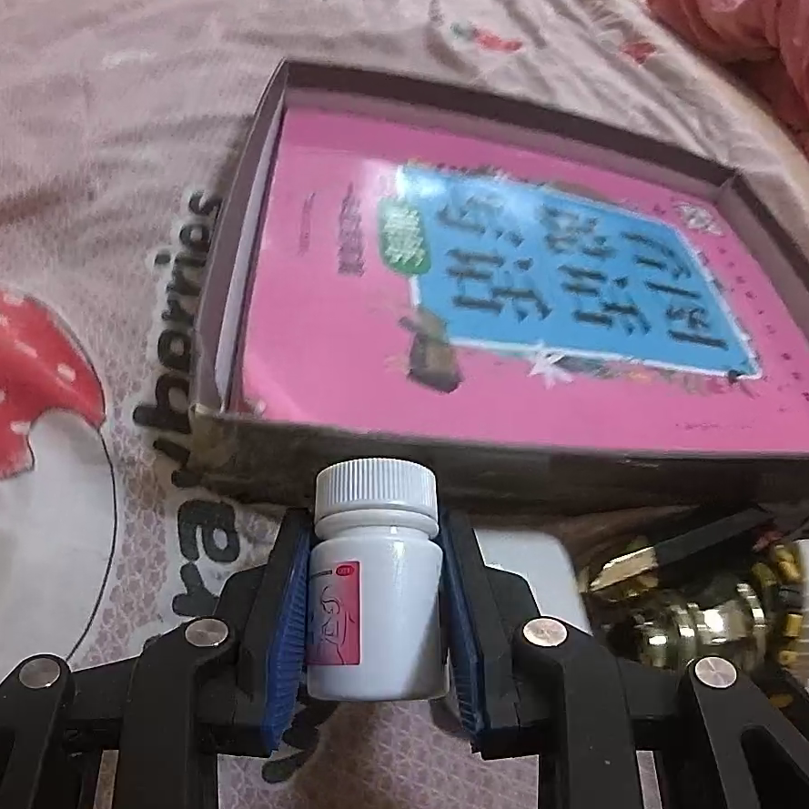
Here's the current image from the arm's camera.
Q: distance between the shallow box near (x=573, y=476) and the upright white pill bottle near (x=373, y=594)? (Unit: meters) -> Roughly 0.07 m in a straight line.
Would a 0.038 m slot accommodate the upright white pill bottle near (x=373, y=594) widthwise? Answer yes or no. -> Yes.
